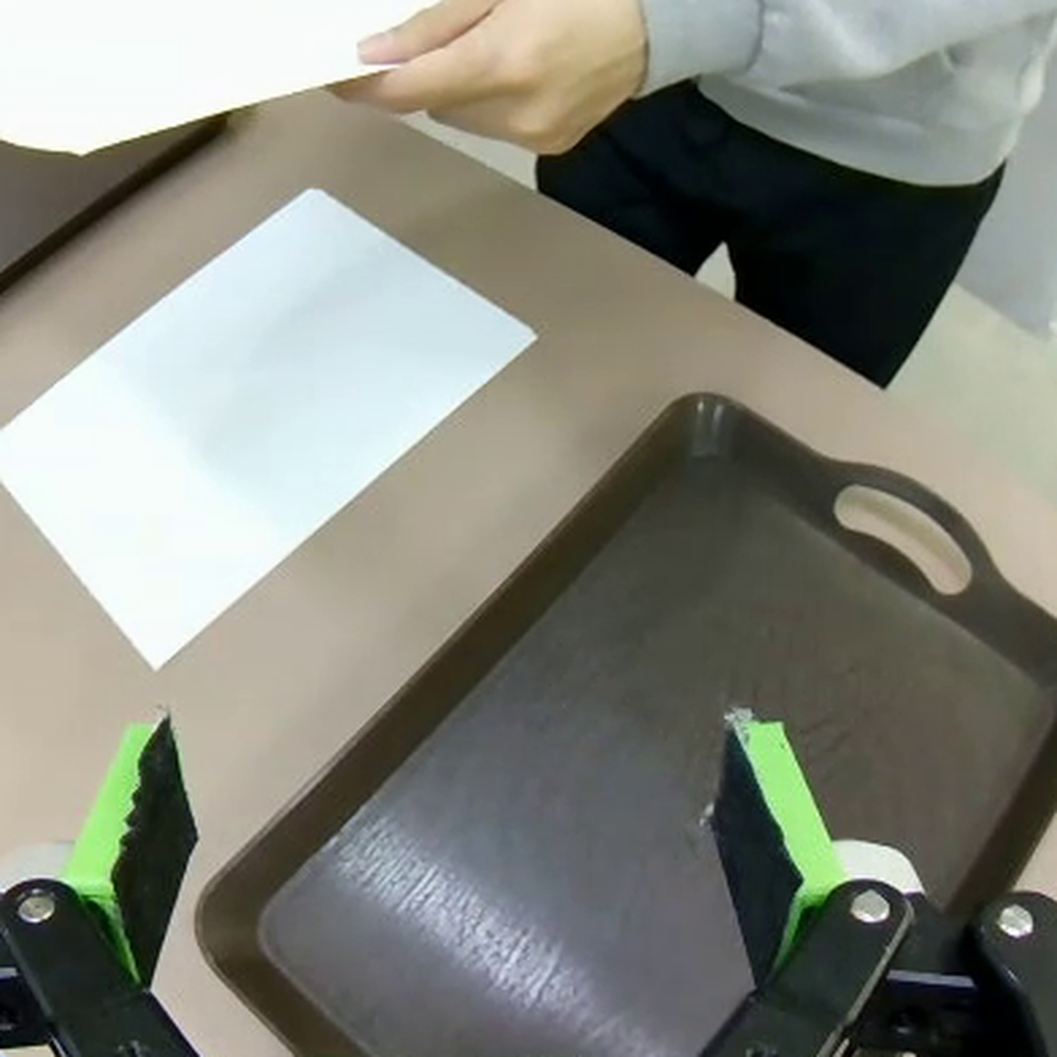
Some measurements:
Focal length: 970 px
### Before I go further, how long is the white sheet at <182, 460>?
roughly 297 millimetres

